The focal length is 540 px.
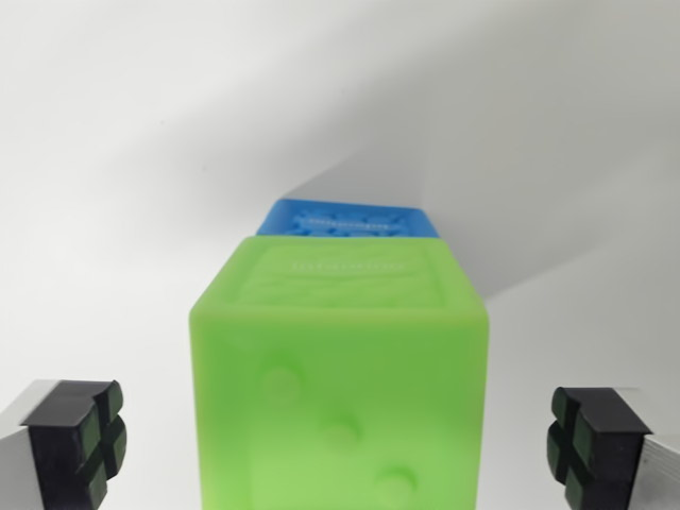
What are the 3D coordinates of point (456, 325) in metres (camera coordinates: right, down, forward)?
(0.019, 0.012, 0.094)

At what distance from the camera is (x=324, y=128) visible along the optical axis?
0.186 m

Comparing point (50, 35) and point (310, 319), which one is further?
point (50, 35)

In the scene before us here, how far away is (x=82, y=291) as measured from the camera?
0.204m

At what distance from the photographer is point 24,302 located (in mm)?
205

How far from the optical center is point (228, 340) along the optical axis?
9.4 cm

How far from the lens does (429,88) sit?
0.598 ft

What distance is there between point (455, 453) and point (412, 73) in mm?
126

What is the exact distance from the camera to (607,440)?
0.293 ft

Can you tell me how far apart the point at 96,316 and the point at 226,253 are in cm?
5.7

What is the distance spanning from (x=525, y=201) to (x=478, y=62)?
2.01 inches

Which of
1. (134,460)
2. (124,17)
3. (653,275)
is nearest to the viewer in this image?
(124,17)

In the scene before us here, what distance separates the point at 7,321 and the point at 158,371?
59mm

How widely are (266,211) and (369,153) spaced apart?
43 millimetres

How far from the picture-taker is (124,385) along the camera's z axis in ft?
0.705

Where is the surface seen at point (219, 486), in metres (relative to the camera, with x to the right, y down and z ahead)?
(-0.024, 0.043, 0.103)

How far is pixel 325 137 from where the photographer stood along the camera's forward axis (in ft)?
0.614

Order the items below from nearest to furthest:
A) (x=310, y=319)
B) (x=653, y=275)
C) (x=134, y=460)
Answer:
(x=310, y=319), (x=653, y=275), (x=134, y=460)

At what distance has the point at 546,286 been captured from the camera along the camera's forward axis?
0.666ft

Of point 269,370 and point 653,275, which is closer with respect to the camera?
point 269,370

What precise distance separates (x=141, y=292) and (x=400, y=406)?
13.7 centimetres

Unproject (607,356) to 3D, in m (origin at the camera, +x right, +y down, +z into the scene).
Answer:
(0.101, 0.039, 0.211)

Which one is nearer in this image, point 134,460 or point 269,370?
point 269,370
